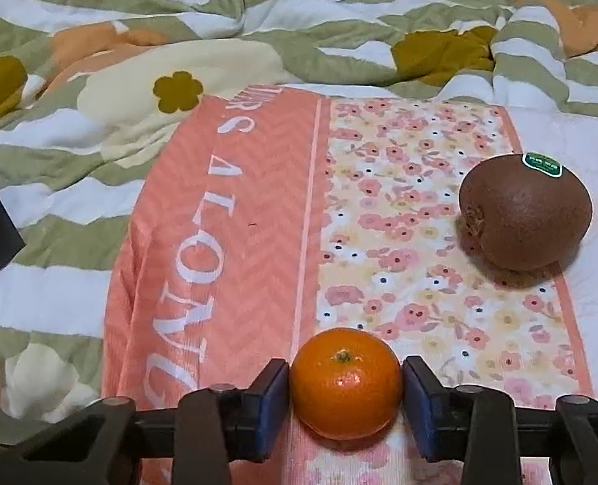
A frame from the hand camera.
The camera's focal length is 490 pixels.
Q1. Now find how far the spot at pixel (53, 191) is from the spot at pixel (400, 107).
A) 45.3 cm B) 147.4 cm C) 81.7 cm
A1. A) 45.3 cm

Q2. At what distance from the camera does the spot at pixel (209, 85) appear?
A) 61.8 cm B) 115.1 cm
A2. A) 61.8 cm

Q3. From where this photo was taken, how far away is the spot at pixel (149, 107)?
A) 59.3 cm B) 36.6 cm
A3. A) 59.3 cm

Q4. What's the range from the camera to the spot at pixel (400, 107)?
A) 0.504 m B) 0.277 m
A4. B) 0.277 m

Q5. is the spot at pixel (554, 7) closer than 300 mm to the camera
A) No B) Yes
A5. A) No

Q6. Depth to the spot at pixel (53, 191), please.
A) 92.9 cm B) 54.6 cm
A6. B) 54.6 cm

